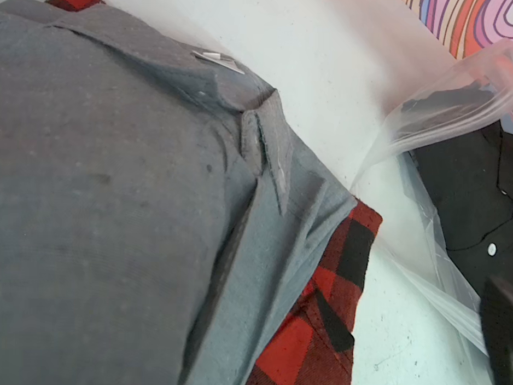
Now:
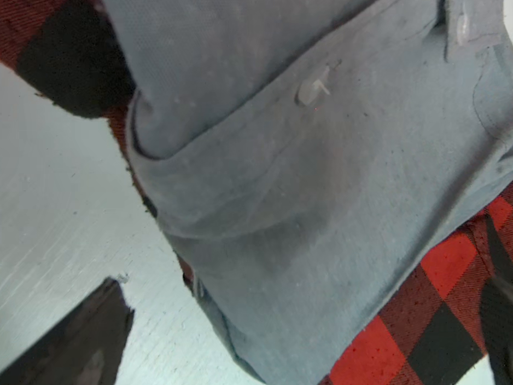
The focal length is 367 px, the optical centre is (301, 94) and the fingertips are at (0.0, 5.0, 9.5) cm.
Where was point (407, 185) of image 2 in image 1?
[233, 300]
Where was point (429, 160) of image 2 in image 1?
[247, 267]
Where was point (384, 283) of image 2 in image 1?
out of view
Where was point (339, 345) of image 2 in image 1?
out of view
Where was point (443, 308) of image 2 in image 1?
out of view
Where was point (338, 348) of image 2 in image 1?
out of view
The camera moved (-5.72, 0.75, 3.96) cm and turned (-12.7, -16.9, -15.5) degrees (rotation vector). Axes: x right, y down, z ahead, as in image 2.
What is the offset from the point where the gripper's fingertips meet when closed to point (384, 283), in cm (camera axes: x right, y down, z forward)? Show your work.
In image 1: out of view, so can't triangulate
Depth ≈ 17.0 cm
Right of the camera ≈ 3.8 cm
Down from the camera ≈ 8.2 cm
From the fingertips = (right, down, depth) - fingertips = (3.8, 8.2, 17.0) - (0.0, 5.0, 9.5) = (3.8, 3.2, 7.5) cm
Would the fingertips close on that exact spot? no
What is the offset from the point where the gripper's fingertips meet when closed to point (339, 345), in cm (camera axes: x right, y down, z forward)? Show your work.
In image 1: out of view, so can't triangulate
Depth ≈ 15.9 cm
Right of the camera ≈ 1.6 cm
Down from the camera ≈ 10.2 cm
From the fingertips = (right, down, depth) - fingertips = (1.6, 10.2, 15.9) - (0.0, 5.0, 9.5) = (1.6, 5.2, 6.4) cm
Would the fingertips close on that exact spot? no
